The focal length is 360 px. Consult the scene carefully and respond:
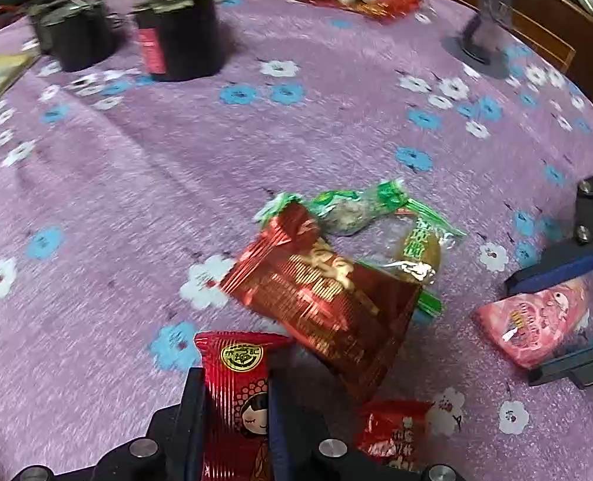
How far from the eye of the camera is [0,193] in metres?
0.164

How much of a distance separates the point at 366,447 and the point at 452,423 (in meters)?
0.045

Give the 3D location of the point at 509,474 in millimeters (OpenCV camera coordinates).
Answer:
(100, 96, 114)

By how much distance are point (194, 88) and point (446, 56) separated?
0.699ft

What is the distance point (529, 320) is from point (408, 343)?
5.9cm

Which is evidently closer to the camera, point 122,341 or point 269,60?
point 122,341

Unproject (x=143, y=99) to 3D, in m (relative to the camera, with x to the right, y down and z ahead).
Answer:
(-0.096, -0.097, 0.211)

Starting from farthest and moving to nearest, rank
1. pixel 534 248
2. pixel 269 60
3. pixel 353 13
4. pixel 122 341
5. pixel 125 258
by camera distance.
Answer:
pixel 353 13
pixel 269 60
pixel 534 248
pixel 125 258
pixel 122 341

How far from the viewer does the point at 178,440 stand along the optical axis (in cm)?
7.5

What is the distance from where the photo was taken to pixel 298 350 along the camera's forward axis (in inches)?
5.40

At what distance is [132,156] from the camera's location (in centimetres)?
18.3

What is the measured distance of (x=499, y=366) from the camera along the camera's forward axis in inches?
5.60

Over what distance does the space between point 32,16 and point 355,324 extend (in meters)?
0.376

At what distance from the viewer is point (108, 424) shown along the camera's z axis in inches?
4.35

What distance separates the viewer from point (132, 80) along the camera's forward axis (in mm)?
226

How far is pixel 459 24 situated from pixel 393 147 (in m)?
0.285

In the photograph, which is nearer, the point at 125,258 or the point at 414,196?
the point at 125,258

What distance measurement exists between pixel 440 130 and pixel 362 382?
0.598ft

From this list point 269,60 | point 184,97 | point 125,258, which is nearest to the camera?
point 125,258

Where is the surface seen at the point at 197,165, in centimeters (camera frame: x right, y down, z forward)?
(-5.1, -4.1, 18.4)

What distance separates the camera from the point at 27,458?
0.311 feet

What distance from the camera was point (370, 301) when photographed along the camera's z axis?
0.429ft

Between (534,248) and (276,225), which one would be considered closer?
(276,225)
